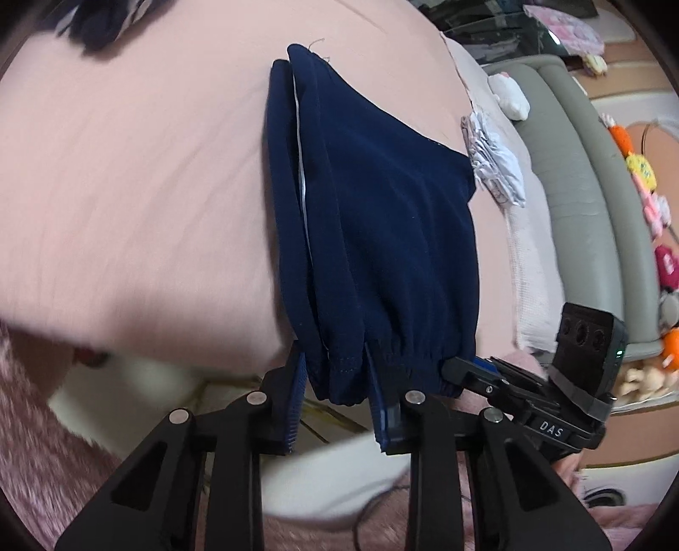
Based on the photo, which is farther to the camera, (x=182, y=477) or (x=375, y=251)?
(x=375, y=251)

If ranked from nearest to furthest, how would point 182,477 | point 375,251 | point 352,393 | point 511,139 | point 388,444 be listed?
point 182,477 < point 388,444 < point 352,393 < point 375,251 < point 511,139

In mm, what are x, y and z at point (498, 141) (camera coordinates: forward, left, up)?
(394, -328, 283)

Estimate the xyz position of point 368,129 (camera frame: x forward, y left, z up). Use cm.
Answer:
(19.4, -2.9, 12.9)

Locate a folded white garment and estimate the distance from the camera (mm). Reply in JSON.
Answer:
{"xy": [493, 165], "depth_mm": 393}

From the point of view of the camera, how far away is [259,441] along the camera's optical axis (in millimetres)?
63

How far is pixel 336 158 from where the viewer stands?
0.547ft

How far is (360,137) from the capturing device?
0.18 m

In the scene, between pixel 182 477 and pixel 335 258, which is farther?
pixel 335 258

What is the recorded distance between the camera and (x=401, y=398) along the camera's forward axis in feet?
0.26

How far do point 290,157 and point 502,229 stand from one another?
18.99 inches

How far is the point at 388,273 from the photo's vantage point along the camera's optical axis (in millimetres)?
163

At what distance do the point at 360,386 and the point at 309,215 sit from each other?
91 millimetres

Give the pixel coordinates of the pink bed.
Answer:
(127, 177)

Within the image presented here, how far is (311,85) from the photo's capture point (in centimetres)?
15.1

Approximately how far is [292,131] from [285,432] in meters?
0.17

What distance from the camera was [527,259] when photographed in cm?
48.5

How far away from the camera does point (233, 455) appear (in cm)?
5.1

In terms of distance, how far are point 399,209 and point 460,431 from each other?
155 mm
